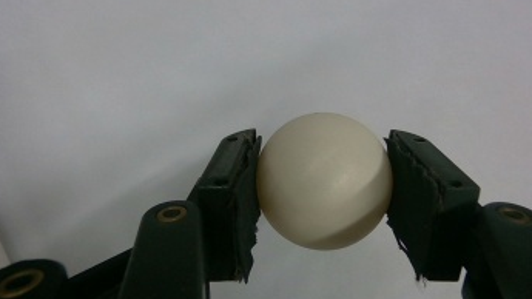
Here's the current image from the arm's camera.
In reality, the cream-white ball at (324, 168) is 3 cm wide.
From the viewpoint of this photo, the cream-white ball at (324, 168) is 8 cm away.
